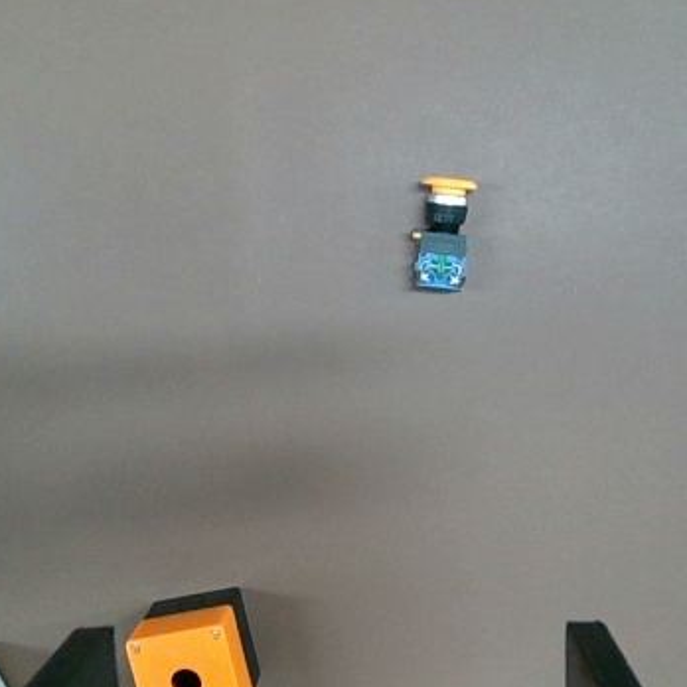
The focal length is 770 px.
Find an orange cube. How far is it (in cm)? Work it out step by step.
Position in the image: (194, 664)
Opposite edges: (134, 677), (252, 655)
Size in the image = sqrt((252 - 134)**2 + (677 - 655)**2) = 120 px
True size ~ 8.5 cm
Distance from the camera = focal length * true size / size in the image = 770 * 8.5 / 120 = 54.5 cm
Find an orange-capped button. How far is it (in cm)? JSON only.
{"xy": [445, 237], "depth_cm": 52.8}
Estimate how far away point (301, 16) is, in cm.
53.3
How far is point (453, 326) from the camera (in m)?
0.56
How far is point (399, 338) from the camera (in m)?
0.57
